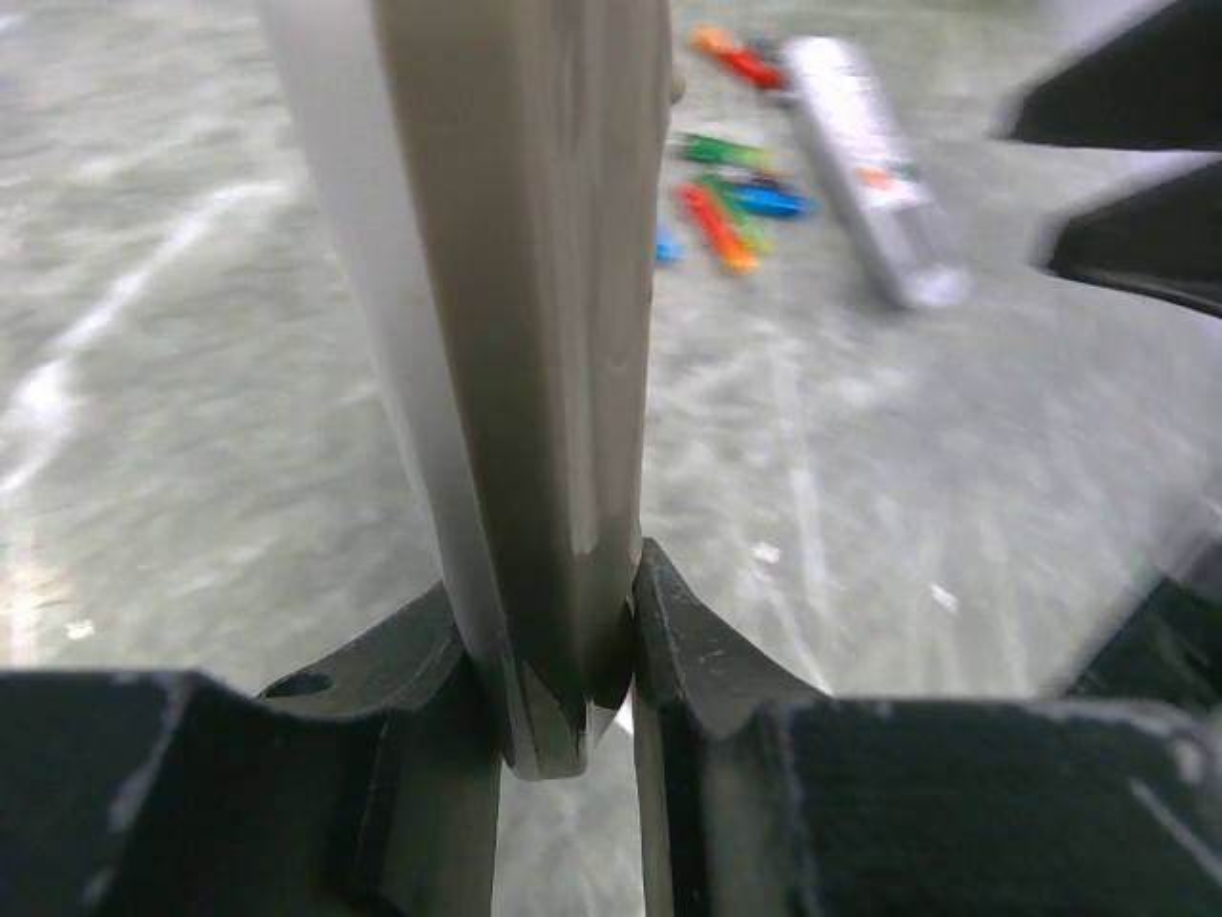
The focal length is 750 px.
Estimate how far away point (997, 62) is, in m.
0.515
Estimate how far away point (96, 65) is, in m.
0.211
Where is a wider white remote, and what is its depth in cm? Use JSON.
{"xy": [869, 165], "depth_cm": 36.0}
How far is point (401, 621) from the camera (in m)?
0.098
